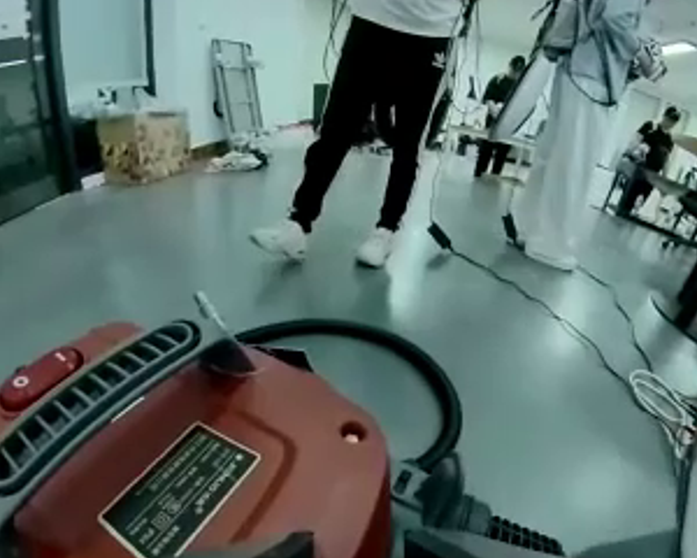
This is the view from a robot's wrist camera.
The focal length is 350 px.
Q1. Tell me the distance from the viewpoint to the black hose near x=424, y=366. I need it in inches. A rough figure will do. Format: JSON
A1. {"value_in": 32}

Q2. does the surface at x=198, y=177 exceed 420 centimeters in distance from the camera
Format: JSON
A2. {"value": false}

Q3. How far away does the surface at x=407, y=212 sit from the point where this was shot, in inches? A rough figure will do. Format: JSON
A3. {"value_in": 81}

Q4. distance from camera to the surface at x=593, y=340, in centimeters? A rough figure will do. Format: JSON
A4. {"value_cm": 101}

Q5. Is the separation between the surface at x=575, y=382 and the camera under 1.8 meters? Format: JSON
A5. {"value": true}

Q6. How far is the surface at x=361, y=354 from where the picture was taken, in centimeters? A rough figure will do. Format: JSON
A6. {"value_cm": 86}

